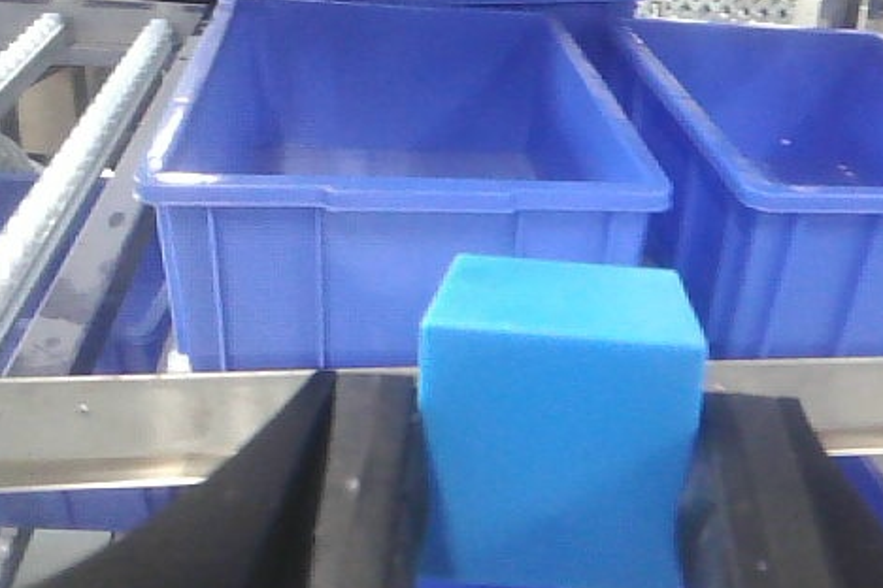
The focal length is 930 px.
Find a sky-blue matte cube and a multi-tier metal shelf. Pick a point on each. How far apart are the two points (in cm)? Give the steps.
Sky-blue matte cube: pixel (557, 387), depth ~ 10.5 cm
Multi-tier metal shelf: pixel (125, 408), depth ~ 63.5 cm
Difference in the image plane ~ 29.4 cm
Depth difference = 63.5 - 10.5 = 53.0 cm
Total distance = sqrt(difference in the image plane**2 + depth difference**2) = sqrt(29.4**2 + 53.0**2) = 60.6 cm
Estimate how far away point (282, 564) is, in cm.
8.2
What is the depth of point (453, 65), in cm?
103.3
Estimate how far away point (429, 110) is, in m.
1.050
